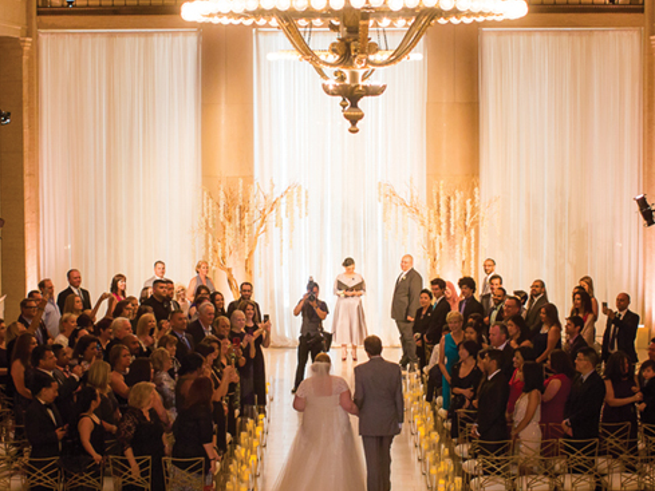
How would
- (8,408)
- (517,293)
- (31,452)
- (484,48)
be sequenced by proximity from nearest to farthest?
1. (31,452)
2. (8,408)
3. (517,293)
4. (484,48)

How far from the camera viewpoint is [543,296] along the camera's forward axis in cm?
1533

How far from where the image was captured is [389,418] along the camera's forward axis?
10.8 meters

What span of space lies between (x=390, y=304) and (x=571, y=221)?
2.84 meters

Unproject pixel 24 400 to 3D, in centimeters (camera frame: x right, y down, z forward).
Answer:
(-258, 132, 1140)

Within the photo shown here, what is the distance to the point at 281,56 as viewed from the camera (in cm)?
1633

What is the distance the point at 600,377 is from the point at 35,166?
35.3 ft

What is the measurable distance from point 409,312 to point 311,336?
6.03 feet

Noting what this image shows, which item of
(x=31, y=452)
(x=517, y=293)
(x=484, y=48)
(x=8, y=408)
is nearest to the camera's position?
(x=31, y=452)

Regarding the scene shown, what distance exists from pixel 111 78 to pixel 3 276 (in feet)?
10.5

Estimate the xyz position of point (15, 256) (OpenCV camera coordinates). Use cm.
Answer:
(-427, 15, 1830)

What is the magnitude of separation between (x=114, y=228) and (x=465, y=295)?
20.4ft

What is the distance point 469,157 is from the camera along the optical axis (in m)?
18.9

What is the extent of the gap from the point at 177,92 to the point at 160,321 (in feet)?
17.1

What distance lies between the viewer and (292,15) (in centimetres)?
1035

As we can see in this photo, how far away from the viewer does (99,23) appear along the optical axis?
61.8 ft

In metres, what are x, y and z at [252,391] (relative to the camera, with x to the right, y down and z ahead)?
(-0.79, 1.53, 14.10)

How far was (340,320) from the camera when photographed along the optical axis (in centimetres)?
1745

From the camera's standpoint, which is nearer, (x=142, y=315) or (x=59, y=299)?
(x=142, y=315)

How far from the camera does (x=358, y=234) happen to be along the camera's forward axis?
19416 mm

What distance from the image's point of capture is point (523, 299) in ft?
48.6

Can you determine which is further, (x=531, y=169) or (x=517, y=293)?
(x=531, y=169)
